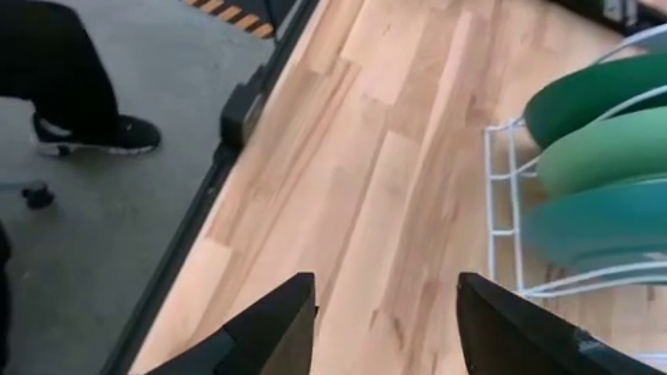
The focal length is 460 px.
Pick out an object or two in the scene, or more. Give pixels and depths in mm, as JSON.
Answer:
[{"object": "shoe", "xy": [135, 133], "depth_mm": 1198}]

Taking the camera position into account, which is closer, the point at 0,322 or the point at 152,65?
the point at 0,322

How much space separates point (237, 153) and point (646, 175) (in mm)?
377

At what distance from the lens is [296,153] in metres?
0.50

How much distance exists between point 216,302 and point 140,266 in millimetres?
763

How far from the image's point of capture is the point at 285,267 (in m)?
0.44

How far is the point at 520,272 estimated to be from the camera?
486 millimetres

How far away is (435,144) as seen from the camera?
1.798 ft

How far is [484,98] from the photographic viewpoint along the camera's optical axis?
1.963 feet

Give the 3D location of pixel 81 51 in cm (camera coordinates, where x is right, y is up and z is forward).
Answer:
(-49.0, 26.6, 90.3)

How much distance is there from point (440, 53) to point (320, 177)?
262 millimetres

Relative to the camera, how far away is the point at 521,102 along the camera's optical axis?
608 millimetres

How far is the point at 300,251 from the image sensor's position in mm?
455

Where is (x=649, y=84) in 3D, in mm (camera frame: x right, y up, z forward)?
(262, 85, 371)

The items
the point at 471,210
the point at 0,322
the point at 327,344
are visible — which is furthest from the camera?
the point at 0,322

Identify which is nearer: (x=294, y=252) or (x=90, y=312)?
(x=294, y=252)

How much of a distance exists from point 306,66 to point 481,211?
10.70 inches

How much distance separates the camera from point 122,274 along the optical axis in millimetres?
1070
